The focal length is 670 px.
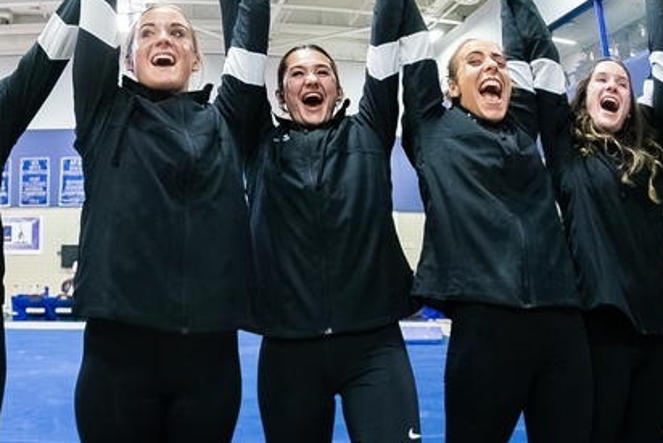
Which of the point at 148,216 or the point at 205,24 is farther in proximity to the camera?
the point at 205,24

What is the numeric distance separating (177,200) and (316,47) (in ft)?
2.77

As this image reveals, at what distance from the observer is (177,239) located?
5.41 ft

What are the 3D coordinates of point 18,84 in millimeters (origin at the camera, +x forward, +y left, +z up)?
(1785, 892, 394)

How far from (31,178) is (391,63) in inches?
573

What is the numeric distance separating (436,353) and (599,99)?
7757 mm

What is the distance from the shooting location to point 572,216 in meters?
2.26

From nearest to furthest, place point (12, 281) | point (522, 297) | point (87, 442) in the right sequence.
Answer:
point (87, 442) < point (522, 297) < point (12, 281)

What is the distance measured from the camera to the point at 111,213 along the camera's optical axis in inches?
64.3

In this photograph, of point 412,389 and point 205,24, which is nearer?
point 412,389

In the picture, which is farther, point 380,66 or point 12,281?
point 12,281

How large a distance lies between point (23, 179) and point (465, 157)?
583 inches

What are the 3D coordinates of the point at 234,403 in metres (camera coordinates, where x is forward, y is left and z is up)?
(1.68, 0.26, -0.47)

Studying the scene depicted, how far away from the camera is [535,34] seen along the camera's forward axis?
2.35 meters

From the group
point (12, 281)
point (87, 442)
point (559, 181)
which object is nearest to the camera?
point (87, 442)

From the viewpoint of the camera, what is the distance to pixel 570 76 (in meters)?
12.9

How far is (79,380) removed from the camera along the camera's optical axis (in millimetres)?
1579

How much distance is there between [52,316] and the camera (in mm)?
13947

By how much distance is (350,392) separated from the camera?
1.82 meters

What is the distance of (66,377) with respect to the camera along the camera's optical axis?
639 centimetres

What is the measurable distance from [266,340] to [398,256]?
0.45m

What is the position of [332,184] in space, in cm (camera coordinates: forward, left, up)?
(195, 2, 10)

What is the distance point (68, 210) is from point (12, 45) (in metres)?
4.04
